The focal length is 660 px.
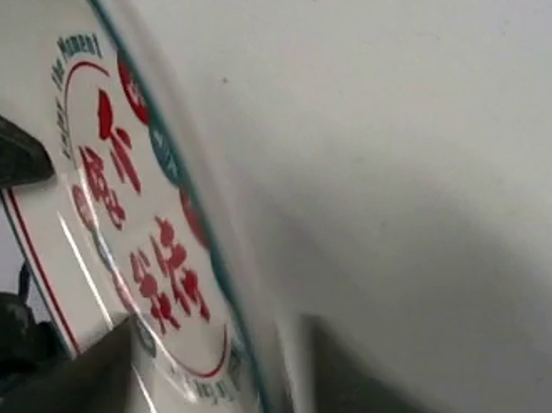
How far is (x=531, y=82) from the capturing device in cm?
34.4

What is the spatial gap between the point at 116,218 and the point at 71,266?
6.2cm

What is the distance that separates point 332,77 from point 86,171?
25.9cm

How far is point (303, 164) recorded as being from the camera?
1.492ft

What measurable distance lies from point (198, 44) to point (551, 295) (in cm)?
35.5

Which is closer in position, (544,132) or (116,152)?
(116,152)

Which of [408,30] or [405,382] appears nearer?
[405,382]

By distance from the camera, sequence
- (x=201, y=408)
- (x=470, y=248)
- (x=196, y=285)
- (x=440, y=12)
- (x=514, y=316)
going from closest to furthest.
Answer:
(x=196, y=285)
(x=201, y=408)
(x=514, y=316)
(x=470, y=248)
(x=440, y=12)

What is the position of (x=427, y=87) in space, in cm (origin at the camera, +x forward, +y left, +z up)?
(38.9, -8.7, 6.8)

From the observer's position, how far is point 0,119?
0.24 meters

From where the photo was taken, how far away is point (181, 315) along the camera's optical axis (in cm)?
18.0

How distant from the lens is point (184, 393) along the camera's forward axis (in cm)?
19.8

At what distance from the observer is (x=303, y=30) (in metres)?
0.47

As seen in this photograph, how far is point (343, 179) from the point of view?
16.81 inches

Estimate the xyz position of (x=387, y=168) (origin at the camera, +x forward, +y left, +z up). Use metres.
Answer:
(0.403, -0.067, 0.023)

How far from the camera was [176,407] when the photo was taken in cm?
20.4

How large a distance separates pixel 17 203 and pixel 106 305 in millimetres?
59

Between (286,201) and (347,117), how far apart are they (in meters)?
0.07

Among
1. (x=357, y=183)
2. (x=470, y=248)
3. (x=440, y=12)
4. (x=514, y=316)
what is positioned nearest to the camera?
(x=514, y=316)

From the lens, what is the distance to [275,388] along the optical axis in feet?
0.35

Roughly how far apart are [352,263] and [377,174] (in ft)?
0.19

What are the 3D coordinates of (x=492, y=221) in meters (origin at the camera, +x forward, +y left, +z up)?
(0.350, -0.114, -0.008)

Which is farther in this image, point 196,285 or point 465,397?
point 465,397
